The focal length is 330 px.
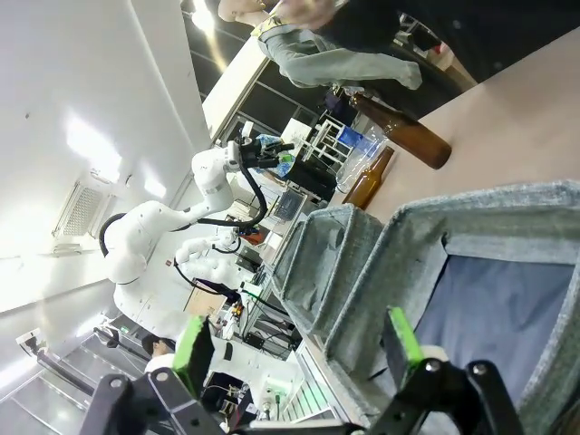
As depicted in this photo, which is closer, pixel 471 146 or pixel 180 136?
pixel 471 146

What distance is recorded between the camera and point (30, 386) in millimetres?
2332

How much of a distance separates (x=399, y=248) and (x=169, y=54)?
3.42 m

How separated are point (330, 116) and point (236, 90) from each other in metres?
1.75

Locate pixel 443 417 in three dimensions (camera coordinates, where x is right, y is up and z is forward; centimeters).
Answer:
(14.1, -17.7, 23.9)

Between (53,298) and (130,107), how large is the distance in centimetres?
220.9

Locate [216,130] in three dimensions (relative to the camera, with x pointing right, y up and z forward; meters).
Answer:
(-1.289, 1.641, 5.445)

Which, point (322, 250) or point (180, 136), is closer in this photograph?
point (322, 250)

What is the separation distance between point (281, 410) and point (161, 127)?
378.1 cm

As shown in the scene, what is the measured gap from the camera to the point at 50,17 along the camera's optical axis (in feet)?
4.01

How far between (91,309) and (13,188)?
2992 mm

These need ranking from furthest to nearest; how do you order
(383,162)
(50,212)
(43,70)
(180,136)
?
(180,136) → (50,212) → (43,70) → (383,162)

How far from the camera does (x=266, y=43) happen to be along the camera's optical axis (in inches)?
45.76

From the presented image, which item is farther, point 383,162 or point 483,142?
point 383,162

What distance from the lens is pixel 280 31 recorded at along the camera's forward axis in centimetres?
110.9

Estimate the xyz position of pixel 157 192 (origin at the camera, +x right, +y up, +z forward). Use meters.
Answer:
(-2.071, 0.502, 4.792)

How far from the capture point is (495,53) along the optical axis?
1.383 feet

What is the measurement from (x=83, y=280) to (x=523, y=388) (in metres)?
4.34

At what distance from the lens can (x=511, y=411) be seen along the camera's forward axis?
2.53 inches

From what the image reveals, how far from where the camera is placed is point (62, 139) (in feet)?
6.63

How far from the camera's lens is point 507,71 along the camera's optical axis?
410 millimetres

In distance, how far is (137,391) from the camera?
0.09 m

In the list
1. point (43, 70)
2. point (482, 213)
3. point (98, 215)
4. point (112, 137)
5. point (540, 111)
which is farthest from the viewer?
point (98, 215)
